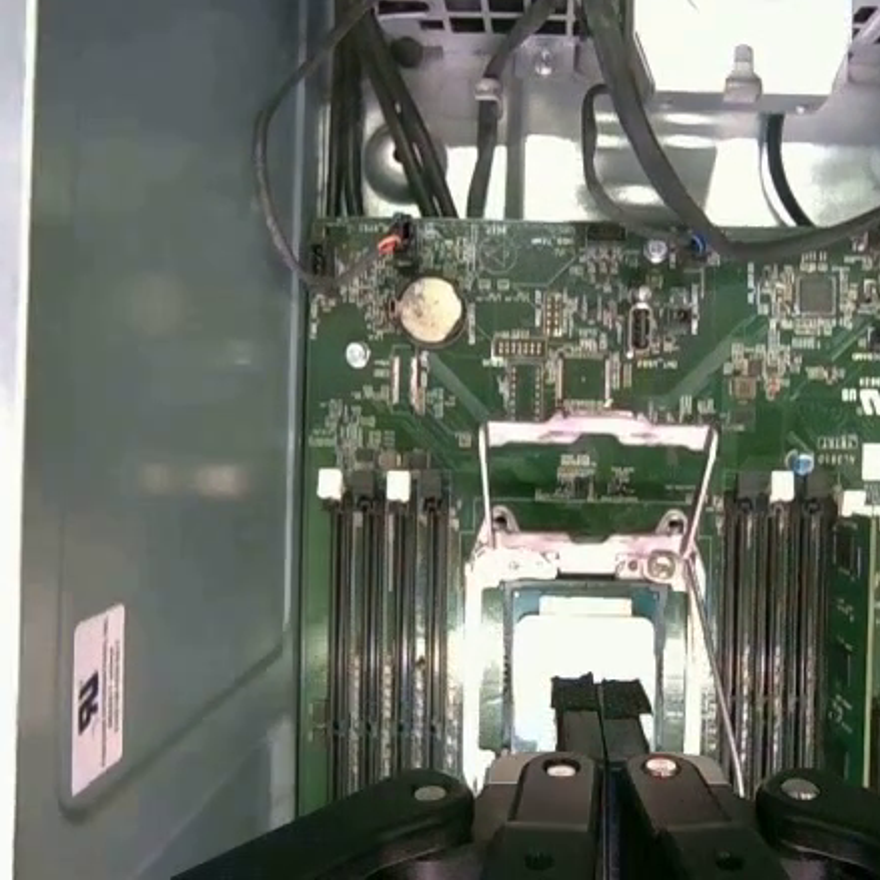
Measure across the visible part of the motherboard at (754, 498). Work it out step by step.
Real size ≈ 16.3 cm
Endpoints: (744, 773), (764, 266)
Size in pixels = sqrt((764 - 744)^2 + (773 - 266)^2) = 507 px
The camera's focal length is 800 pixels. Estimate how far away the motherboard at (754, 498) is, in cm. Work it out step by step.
Depth = focal length * real size / size in pixels = 800 * 16.3 / 507 = 25.7 cm
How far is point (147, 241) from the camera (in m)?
0.158
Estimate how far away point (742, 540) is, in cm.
25.3
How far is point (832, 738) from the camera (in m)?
0.244
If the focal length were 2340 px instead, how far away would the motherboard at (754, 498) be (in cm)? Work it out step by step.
Depth = focal length * real size / size in pixels = 2340 * 16.3 / 507 = 75.2 cm
